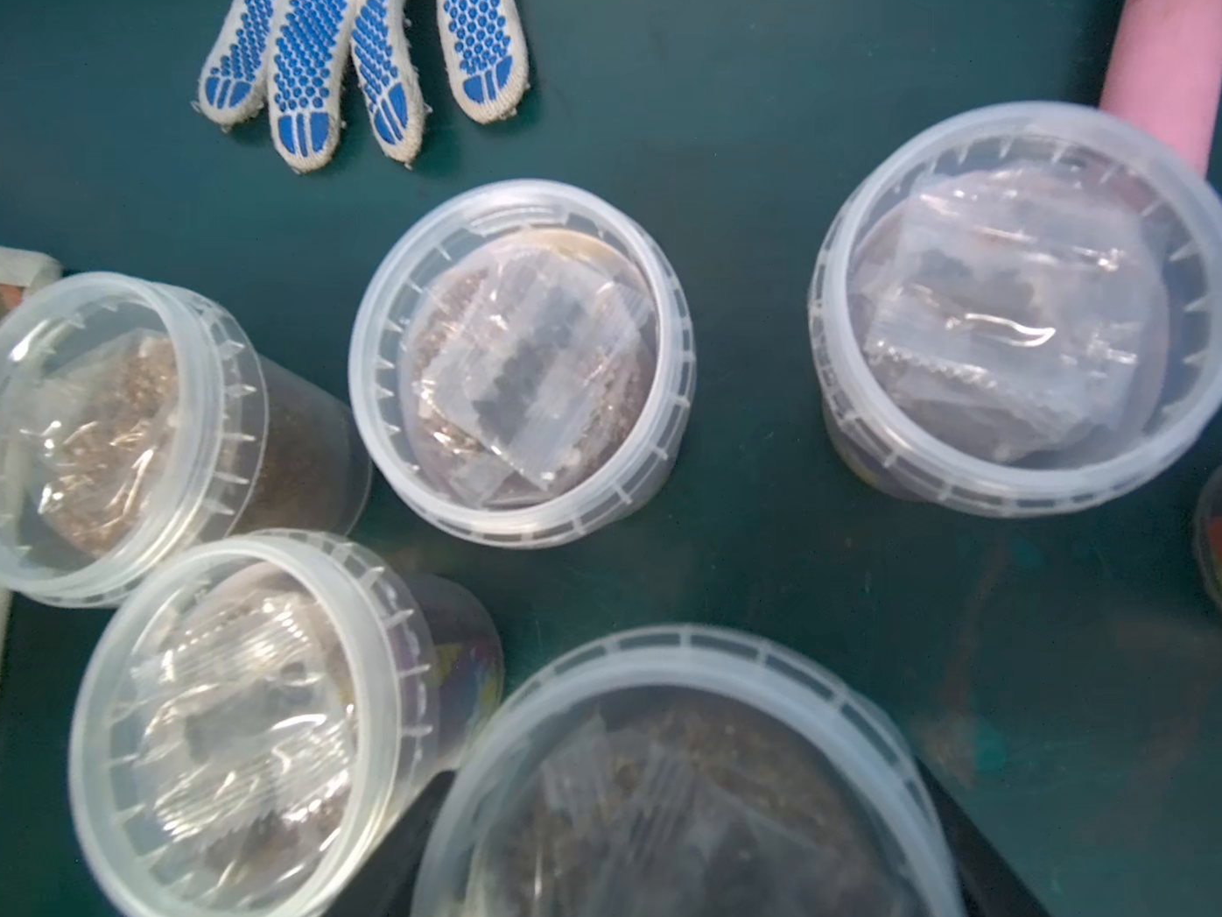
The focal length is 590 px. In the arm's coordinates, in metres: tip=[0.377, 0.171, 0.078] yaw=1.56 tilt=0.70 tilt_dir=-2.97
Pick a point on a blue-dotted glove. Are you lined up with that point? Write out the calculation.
Blue-dotted glove: at (324, 14)
Going straight down, the gripper lands at: (703, 744)
Offset right in the image ≈ -0.132 m
Offset up in the image ≈ 0.227 m
Image right, in the arm's axes = (cos(yaw), sin(yaw)) = (cos(1.56), sin(1.56)) = (0.011, 1.000)
Image up, in the arm's axes = (-sin(yaw), cos(yaw)) = (-1.000, 0.011)
Move = offset right * image right + offset up * image up = -0.132 * (0.011, 1.000) + 0.227 * (-1.000, 0.011) = (-0.228, -0.130) m
Goal = tip + move = (0.377, 0.171) + (-0.228, -0.130) = (0.149, 0.041) m
Distance to move = sqrt((-0.228)^2 + (-0.130)^2) = 0.262 m
Lined up (within 0.02 m)? 0.262 >= 0.02, so no
